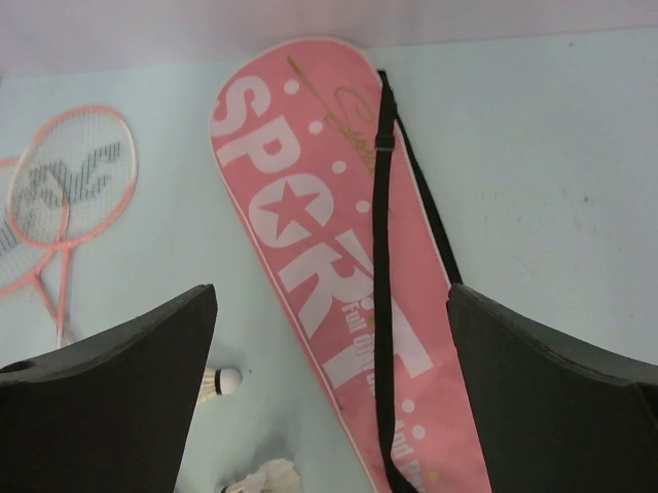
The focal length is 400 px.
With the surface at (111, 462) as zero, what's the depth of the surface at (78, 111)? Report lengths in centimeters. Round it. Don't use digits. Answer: fifty-six centimetres
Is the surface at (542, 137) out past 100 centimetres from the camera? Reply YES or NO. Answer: NO
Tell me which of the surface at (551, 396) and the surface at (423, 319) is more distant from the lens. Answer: the surface at (423, 319)
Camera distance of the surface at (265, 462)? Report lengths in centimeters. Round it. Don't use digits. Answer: thirty-seven centimetres
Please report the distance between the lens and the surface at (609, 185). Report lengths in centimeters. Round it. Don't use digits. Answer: forty-three centimetres
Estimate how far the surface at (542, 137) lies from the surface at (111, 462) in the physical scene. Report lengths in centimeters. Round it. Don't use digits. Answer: fifty-one centimetres
